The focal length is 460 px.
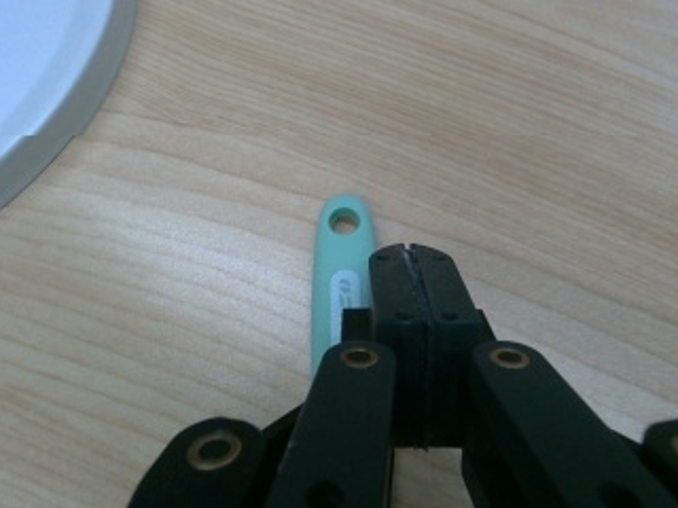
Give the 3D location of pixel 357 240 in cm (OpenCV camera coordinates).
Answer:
(0.4, -0.3, 10.1)

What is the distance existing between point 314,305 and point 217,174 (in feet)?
0.200

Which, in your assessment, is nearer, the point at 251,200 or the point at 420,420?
the point at 420,420

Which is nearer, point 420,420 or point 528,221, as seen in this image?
point 420,420

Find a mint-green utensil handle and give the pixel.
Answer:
(344, 223)

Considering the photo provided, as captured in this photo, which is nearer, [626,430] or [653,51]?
[626,430]

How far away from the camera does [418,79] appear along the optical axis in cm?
14.6

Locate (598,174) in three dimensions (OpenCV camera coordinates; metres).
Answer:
(0.076, -0.023, 0.130)

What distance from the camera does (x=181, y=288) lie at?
0.125 meters

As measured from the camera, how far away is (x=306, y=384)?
0.375ft

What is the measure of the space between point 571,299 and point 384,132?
72 mm

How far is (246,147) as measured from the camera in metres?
0.141

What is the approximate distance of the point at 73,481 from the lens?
0.360 ft

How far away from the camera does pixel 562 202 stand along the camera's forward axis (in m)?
0.127

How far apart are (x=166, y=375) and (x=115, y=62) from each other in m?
0.103

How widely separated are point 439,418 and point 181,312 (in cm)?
7.6

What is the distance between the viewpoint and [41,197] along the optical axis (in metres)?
0.138

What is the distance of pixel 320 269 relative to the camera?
0.100 m
